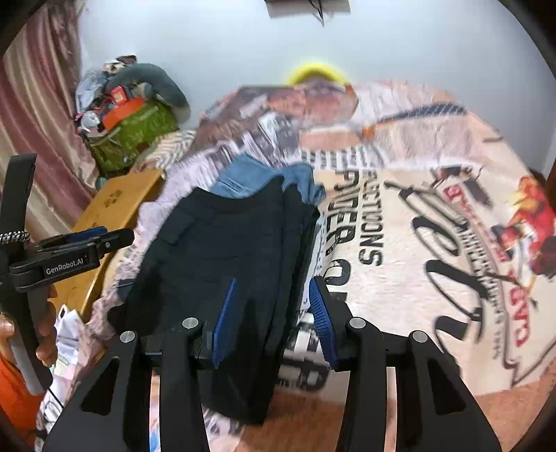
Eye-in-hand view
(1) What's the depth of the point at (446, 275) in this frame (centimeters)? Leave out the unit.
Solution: 14.5
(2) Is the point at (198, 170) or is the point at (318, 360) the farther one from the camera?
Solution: point at (198, 170)
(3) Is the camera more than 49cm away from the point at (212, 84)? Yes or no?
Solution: yes
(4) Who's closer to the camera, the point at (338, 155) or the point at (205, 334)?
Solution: point at (205, 334)
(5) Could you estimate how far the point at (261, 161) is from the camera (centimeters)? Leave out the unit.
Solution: 38.9
